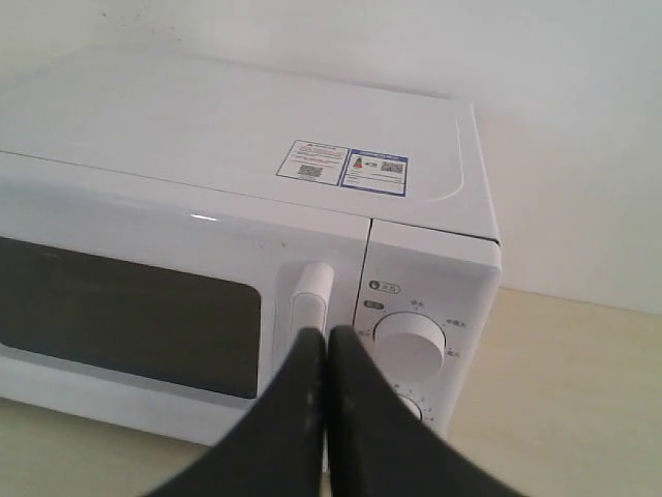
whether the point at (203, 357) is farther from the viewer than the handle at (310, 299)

Yes

